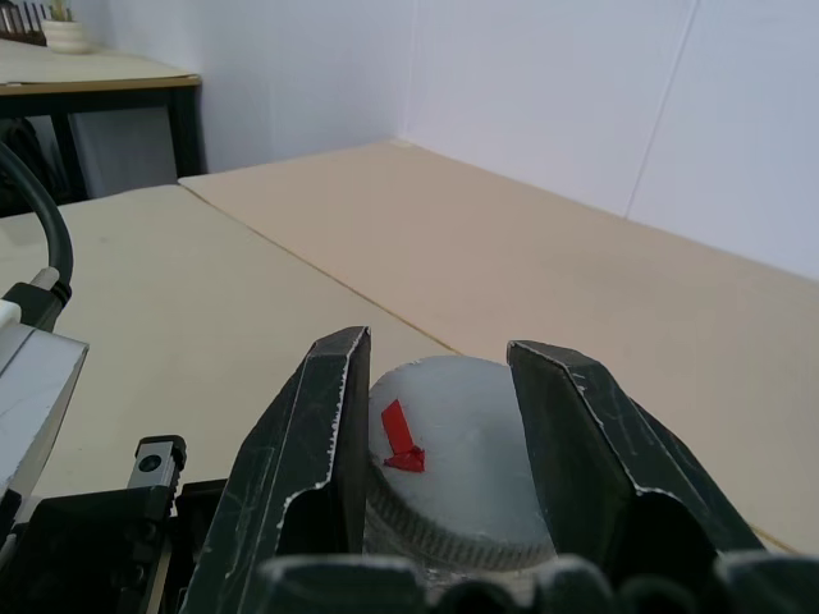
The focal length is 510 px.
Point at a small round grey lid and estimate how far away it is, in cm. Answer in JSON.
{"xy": [467, 512], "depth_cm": 8.2}
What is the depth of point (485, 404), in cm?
9.9
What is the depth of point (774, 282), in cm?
51.7
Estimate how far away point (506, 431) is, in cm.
9.7
